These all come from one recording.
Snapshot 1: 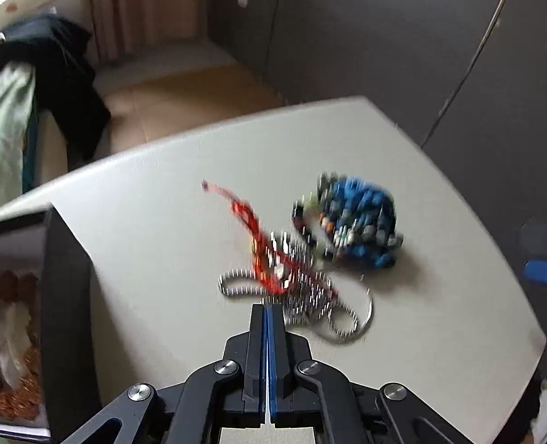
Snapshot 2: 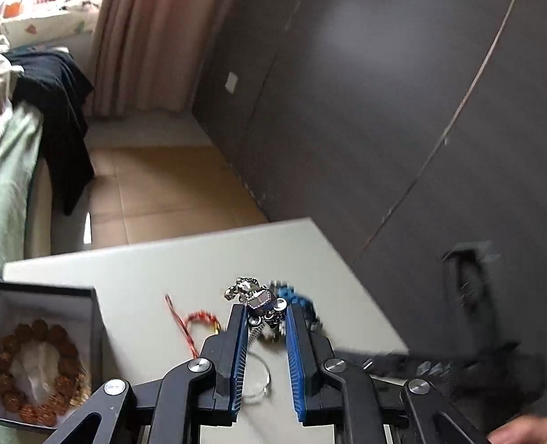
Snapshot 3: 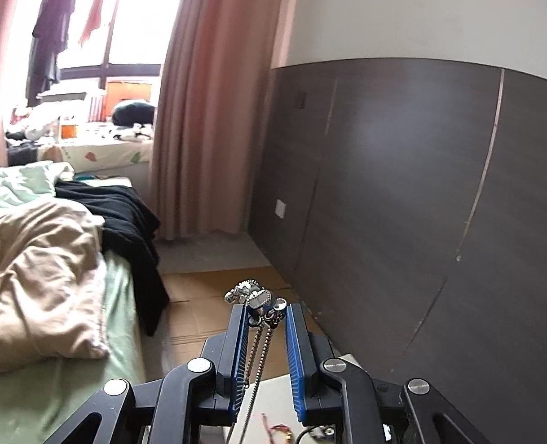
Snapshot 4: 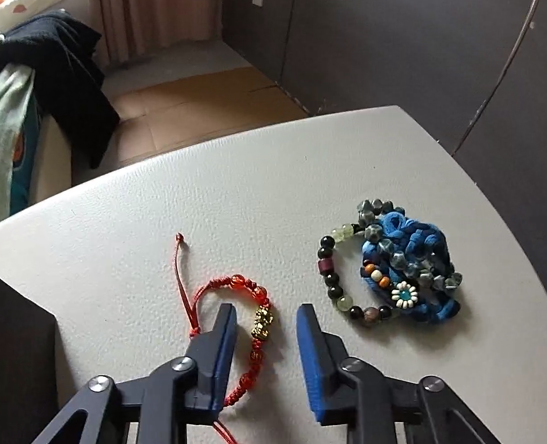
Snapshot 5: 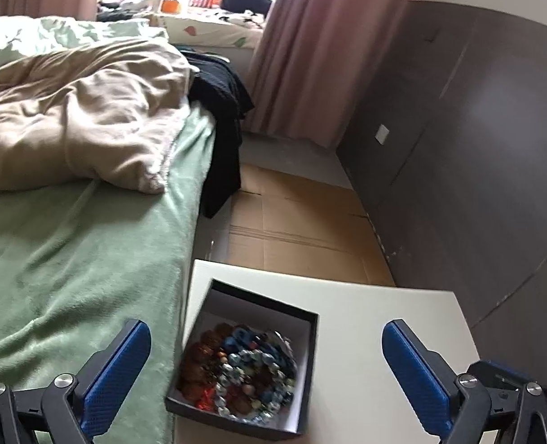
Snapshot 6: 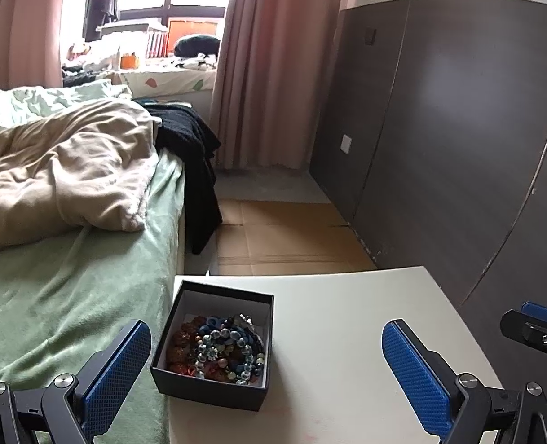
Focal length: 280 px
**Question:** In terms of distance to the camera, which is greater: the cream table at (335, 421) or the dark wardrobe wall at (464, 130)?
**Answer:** the dark wardrobe wall

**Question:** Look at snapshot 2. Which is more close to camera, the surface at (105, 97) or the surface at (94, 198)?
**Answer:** the surface at (94, 198)

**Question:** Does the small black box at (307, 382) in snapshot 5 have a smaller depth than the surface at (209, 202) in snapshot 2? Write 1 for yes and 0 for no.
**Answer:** 1

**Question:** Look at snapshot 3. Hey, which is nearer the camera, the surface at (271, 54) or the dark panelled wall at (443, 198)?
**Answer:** the dark panelled wall at (443, 198)

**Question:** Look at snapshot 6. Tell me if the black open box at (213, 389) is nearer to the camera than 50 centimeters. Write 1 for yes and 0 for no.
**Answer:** 1

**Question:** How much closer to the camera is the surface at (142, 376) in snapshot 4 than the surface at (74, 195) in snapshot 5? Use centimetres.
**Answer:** 21.1 centimeters

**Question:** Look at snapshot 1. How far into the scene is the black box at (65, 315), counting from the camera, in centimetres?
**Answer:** 10.1 centimeters

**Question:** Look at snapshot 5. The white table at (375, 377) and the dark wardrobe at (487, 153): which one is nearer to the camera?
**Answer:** the white table

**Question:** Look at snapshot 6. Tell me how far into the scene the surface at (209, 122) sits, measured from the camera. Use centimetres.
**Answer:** 153.2 centimeters

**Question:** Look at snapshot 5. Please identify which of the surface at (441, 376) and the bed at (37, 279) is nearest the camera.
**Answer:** the surface at (441, 376)

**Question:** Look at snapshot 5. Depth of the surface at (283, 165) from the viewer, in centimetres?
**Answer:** 146.8 centimeters

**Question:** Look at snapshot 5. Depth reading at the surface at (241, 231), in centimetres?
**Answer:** 101.2 centimeters

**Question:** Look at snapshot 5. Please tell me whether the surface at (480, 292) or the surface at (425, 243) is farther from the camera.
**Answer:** the surface at (425, 243)

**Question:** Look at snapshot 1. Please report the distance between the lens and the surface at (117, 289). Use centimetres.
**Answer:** 14.7 centimeters

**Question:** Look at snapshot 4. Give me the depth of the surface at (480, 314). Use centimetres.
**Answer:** 13.4 centimeters

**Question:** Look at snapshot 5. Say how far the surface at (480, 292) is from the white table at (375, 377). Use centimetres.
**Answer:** 62.2 centimeters

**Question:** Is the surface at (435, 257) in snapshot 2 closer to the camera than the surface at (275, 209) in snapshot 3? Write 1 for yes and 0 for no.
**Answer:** 1

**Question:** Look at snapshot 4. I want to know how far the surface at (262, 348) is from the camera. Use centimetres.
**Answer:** 11.5 centimeters

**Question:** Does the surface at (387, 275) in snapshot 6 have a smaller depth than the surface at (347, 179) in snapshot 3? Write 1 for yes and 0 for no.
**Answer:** 1

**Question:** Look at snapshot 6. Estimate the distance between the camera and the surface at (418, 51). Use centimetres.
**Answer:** 81.5 centimeters

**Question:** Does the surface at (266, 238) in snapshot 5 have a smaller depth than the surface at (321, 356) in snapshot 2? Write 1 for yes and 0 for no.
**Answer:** 0

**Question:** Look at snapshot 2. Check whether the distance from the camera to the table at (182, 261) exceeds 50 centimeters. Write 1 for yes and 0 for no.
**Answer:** 0

